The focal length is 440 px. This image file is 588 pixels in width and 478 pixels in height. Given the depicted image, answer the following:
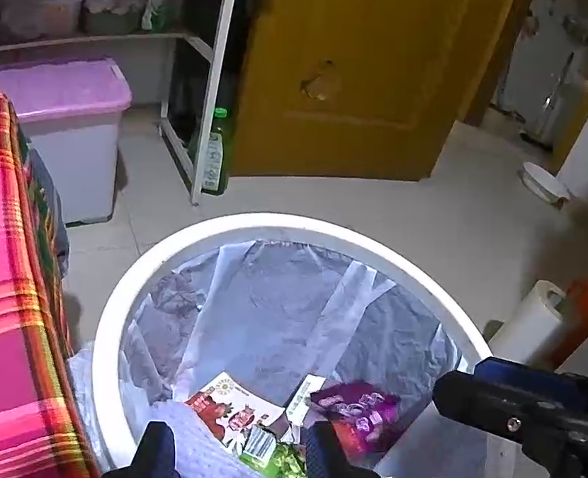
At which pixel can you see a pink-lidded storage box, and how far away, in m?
(51,101), 0.737 m

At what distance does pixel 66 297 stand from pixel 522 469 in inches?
38.44

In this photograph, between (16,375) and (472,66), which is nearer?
(16,375)

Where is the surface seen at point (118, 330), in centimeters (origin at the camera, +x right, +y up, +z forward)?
(-8.2, -4.1, 19.0)

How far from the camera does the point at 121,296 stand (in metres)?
0.205

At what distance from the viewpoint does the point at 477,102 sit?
2.555 metres

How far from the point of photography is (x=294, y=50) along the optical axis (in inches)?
42.00

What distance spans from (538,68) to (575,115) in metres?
0.881

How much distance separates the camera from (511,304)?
1188 mm

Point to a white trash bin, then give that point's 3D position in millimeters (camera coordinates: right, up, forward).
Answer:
(129, 311), at (-82, -35, 204)

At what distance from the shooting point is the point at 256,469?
0.745 feet

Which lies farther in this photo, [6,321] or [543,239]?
[543,239]

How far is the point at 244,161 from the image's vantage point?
3.991 feet

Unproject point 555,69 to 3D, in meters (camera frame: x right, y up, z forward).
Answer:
(2.025, 1.398, 2.748)

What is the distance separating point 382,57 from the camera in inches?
46.95

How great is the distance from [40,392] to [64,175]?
2.681 feet

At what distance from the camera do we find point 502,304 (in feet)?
3.847

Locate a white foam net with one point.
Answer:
[221,469]

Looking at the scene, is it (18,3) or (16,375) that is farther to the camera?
(18,3)

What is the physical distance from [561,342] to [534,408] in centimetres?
82.9

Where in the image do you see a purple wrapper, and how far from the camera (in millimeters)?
(359, 406), 287 millimeters
